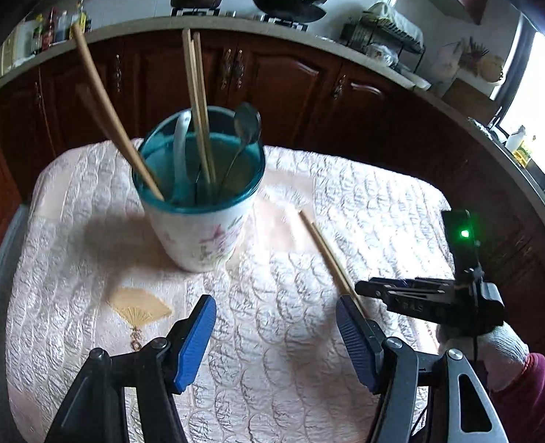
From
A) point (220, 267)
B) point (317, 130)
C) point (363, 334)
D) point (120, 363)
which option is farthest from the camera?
point (317, 130)

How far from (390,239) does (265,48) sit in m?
0.728

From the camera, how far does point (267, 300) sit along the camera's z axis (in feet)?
0.780

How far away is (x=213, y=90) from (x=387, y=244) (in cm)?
75.5

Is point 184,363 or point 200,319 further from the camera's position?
point 200,319

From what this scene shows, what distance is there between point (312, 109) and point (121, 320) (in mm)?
935

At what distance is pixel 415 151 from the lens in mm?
831

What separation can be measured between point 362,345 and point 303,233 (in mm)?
240

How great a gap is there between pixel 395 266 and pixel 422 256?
94 millimetres

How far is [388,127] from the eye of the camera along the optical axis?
957mm

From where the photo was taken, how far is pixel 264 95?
76.5cm

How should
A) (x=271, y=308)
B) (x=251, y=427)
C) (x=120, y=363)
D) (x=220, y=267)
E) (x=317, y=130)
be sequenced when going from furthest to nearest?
1. (x=317, y=130)
2. (x=220, y=267)
3. (x=271, y=308)
4. (x=251, y=427)
5. (x=120, y=363)

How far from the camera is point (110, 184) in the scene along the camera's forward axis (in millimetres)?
260

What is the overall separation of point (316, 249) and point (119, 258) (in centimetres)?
25.7

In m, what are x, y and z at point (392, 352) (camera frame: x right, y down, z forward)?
(0.047, 0.049, 0.067)

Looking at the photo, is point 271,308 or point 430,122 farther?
point 430,122

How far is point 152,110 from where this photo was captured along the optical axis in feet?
2.268

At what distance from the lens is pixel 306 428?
5.77 inches

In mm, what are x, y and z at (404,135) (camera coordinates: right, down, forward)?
(615, -417, 878)

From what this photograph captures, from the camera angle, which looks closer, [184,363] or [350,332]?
[184,363]

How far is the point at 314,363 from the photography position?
0.199 m

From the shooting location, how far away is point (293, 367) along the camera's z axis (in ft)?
0.633

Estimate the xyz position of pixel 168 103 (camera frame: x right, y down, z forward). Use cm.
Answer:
(-38.4, -44.7, 69.1)
